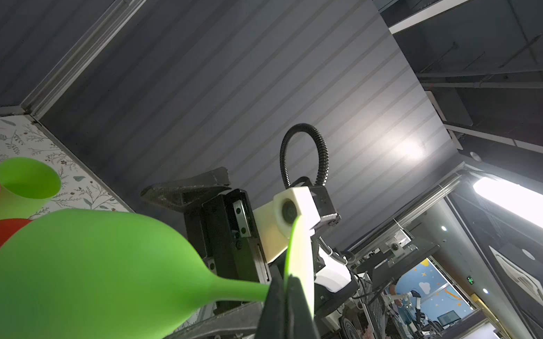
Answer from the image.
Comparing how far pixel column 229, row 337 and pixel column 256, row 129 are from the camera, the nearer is pixel column 229, row 337.
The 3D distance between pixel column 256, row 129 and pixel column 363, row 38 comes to 406 millimetres.
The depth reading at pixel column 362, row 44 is 659 millimetres.
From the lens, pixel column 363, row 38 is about 654 millimetres away.
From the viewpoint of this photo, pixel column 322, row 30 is 651 millimetres away.
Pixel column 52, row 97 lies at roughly 711 millimetres from the camera.
